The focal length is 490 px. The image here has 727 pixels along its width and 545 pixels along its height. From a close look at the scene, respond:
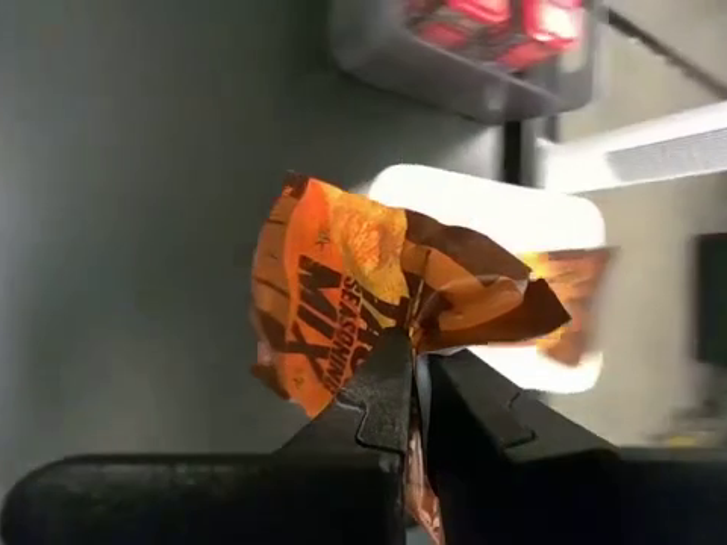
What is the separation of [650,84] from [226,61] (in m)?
2.31

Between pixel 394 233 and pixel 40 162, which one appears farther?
pixel 40 162

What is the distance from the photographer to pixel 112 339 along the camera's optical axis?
27.0 cm

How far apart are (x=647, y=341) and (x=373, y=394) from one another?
7.730 ft

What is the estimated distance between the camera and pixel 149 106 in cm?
28.0

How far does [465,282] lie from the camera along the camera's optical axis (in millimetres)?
100

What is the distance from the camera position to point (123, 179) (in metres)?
0.27

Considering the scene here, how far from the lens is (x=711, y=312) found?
224.3 cm

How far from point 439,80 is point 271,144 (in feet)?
0.40

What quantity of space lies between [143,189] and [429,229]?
21.7cm

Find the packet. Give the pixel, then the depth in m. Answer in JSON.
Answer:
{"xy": [349, 294], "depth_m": 0.131}

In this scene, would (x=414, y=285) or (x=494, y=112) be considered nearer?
(x=414, y=285)

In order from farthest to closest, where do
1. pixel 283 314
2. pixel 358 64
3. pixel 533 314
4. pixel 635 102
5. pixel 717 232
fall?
pixel 717 232 → pixel 635 102 → pixel 358 64 → pixel 283 314 → pixel 533 314

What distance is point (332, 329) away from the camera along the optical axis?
0.14 m

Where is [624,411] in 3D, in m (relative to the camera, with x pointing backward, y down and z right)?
(-1.990, 0.568, 1.072)

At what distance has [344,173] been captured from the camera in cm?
34.6

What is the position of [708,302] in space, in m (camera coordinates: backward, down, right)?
(-2.248, 0.138, 1.609)

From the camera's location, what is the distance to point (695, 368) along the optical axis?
231.2 centimetres
